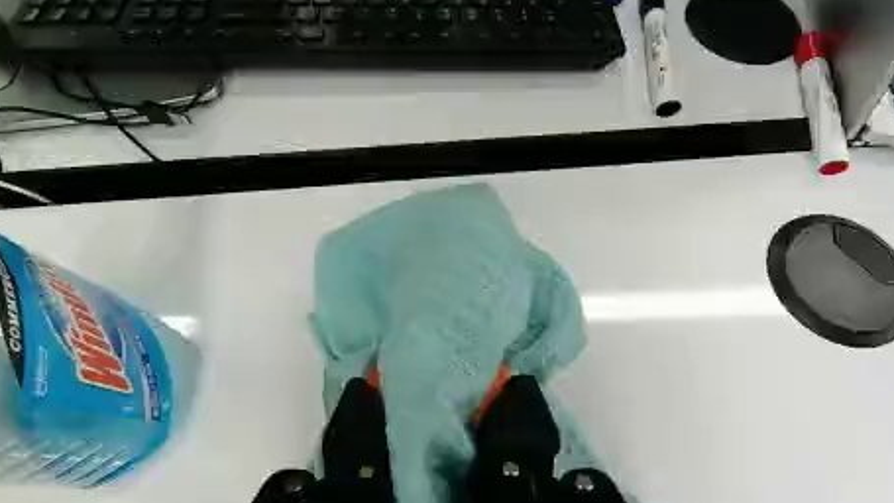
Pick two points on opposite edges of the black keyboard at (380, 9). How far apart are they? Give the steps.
Real size ≈ 42.1 cm
Edge pixels: (22, 9), (612, 9)
Apparent size = 612 − 22 = 590 px
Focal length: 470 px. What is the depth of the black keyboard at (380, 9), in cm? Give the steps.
Distance from the camera = focal length × real size / apparent size = 470 × 42.1 / 590 = 33.5 cm
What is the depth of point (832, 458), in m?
0.252
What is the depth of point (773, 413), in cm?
26.2
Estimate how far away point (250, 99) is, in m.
0.343
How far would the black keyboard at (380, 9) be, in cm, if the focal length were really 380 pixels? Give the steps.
Distance from the camera = focal length × real size / apparent size = 380 × 42.1 / 590 = 27.1 cm
